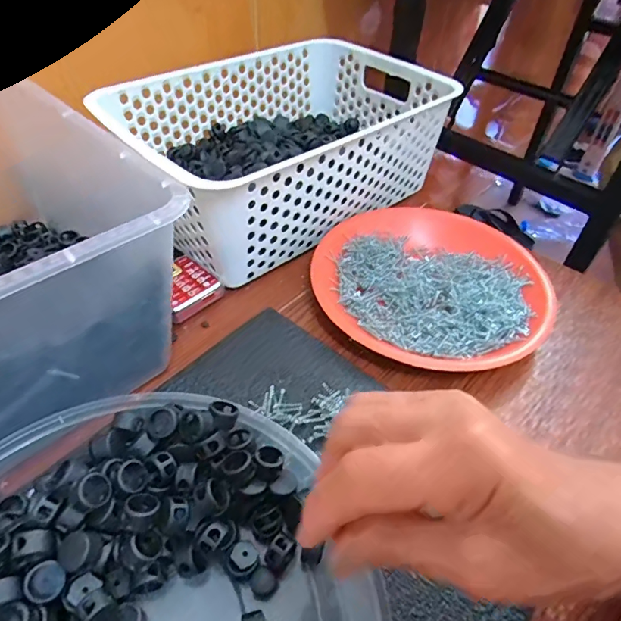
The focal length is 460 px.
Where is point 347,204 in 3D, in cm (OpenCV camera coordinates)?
(3.4, -9.8, 42.7)

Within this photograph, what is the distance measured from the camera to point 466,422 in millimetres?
164

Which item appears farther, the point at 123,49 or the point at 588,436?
the point at 123,49

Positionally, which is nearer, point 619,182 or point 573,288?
point 573,288

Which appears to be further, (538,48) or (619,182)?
(538,48)

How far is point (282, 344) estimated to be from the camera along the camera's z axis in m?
0.353

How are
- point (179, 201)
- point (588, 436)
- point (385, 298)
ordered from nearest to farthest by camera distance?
point (179, 201)
point (588, 436)
point (385, 298)

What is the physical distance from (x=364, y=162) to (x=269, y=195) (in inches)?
4.04

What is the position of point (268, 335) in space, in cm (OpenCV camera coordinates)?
(-3.2, 1.9, 35.7)

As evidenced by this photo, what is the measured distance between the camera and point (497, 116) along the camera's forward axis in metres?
1.512

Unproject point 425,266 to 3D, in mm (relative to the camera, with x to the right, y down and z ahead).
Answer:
(103, -39, 416)

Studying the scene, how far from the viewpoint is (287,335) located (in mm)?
360

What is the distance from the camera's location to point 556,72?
117.8cm

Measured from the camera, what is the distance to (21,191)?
43.4cm

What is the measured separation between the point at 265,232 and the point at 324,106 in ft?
0.910

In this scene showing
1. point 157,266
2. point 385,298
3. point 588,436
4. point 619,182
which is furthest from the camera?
point 619,182

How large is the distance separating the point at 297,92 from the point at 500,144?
127.7cm

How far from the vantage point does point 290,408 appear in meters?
0.311

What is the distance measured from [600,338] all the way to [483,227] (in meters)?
0.136

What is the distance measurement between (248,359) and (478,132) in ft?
5.234

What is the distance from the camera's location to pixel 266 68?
1.678 feet

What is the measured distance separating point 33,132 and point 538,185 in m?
0.577

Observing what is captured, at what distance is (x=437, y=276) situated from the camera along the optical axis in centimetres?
40.5
